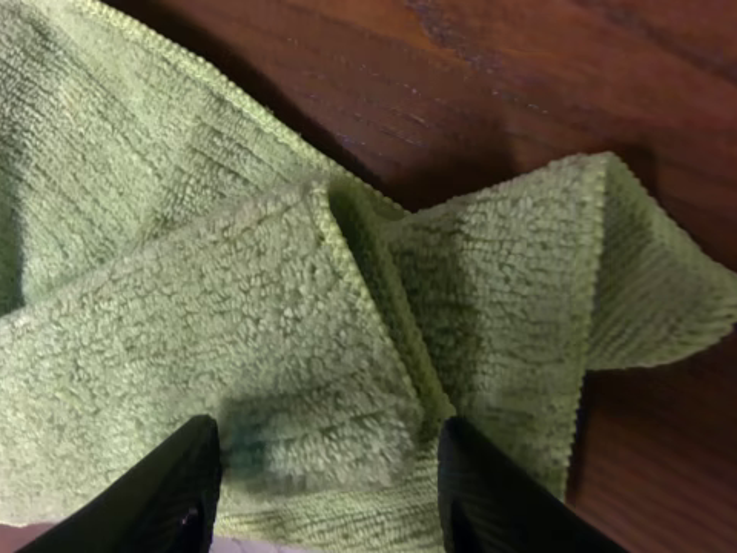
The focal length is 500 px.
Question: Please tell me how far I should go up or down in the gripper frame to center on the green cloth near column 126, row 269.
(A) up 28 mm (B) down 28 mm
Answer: (A) up 28 mm

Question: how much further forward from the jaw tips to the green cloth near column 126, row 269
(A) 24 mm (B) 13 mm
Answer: (A) 24 mm

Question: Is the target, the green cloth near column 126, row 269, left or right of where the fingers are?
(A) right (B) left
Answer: (B) left

